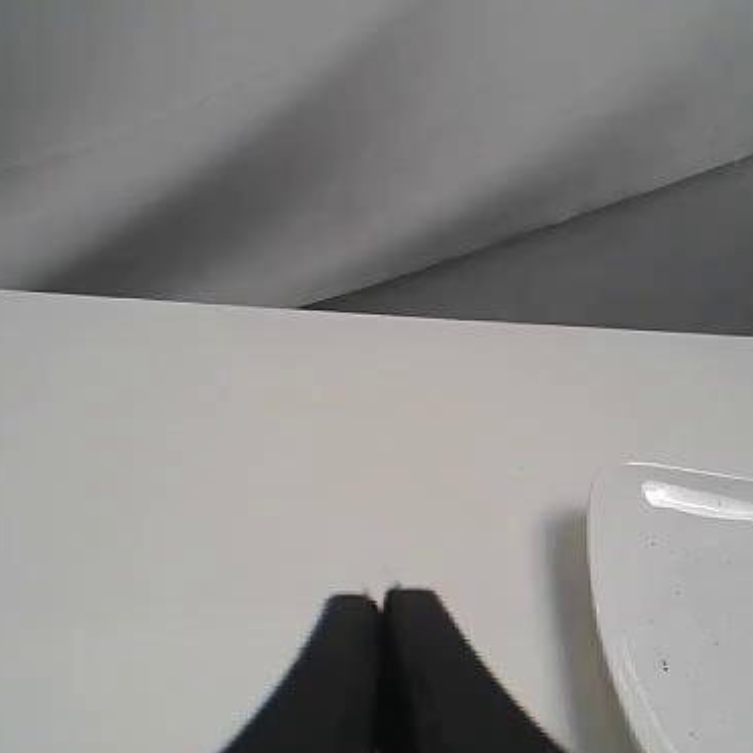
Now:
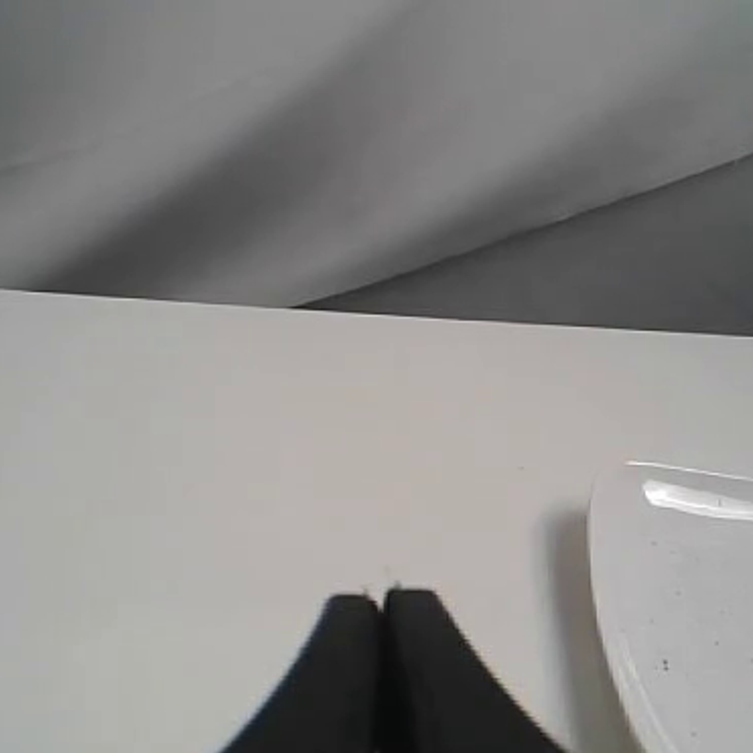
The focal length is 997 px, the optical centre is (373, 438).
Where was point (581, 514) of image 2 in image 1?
[580, 514]
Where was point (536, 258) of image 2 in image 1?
[536, 259]
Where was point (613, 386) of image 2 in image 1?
[613, 387]
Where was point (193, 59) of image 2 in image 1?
[193, 60]
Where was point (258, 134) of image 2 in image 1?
[258, 136]
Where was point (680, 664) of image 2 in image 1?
[680, 664]
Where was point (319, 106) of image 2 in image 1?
[319, 107]
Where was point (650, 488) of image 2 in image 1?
[649, 488]
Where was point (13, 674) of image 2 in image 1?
[11, 674]
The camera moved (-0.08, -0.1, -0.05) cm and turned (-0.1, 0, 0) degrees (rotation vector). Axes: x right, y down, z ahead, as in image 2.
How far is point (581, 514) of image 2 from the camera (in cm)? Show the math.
Match in image 1: (580, 514)
Lens distortion: small
Corrected for the turn = (580, 514) rotated by (0.1, 0, 0) degrees = (580, 512)
Disparity in y = 512 − 514 = -2 px, too small to triangulate
Estimated depth ≈ 48.9 cm
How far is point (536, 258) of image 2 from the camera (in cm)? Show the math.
Match in image 1: (536, 259)
Lens distortion: small
Corrected for the turn = (536, 259) rotated by (0.1, 0, 0) degrees = (536, 257)
Disparity in y = 257 − 258 = -1 px, too small to triangulate
Estimated depth ≈ 90.1 cm
